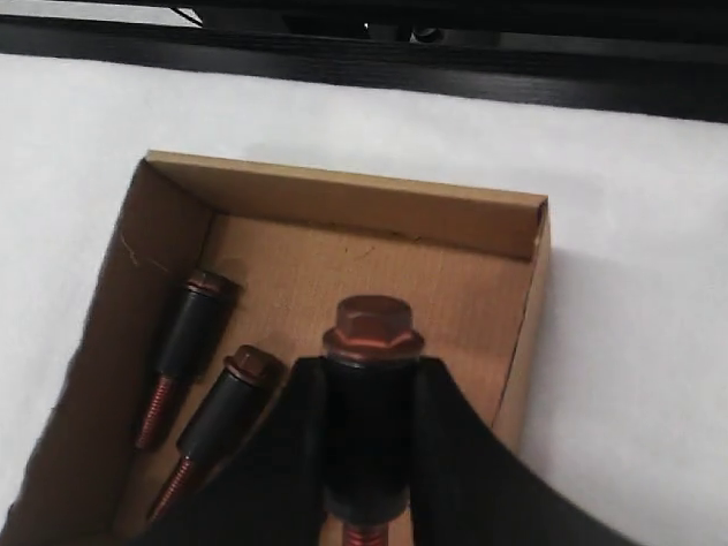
Prompt: Depth reading at the black sleeve @ column 366, row 468?
Response: 105 mm

Prompt: In this image, which is closer: the point at column 654, row 233 or the point at column 295, row 414?
Response: the point at column 295, row 414

Prompt: The point at column 553, row 241 is it farther from camera than the point at column 697, row 486?
Response: yes

Prompt: Please determine how far apart the point at column 553, row 241 and the black sleeve @ column 366, row 468 are.
Response: 130 mm

Prompt: So how far away from us is the point at column 174, row 396 in this picture?
Response: 231 mm

Prompt: The point at column 657, row 529 is how far from the camera?
Response: 173 mm

